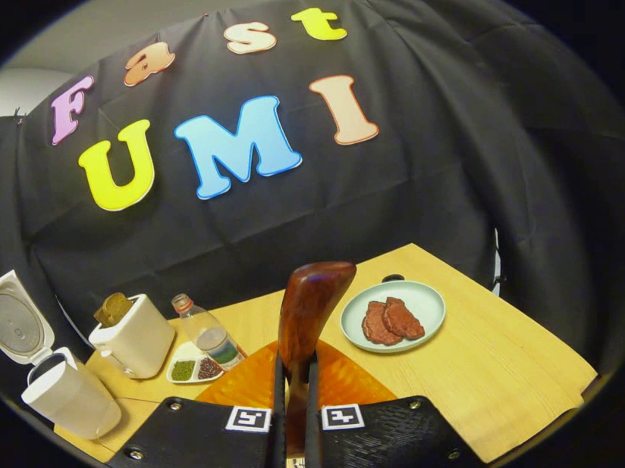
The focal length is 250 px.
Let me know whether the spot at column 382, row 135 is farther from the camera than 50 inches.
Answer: no
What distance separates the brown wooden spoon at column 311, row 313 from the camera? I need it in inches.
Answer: 3.8 inches
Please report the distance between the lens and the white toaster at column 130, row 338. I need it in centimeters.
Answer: 39.1 centimeters
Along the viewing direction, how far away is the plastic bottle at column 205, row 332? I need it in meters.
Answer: 0.329 meters
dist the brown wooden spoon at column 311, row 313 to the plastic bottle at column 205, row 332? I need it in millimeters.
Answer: 316 millimeters
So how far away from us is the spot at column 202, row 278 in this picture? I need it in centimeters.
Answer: 79.9 centimeters
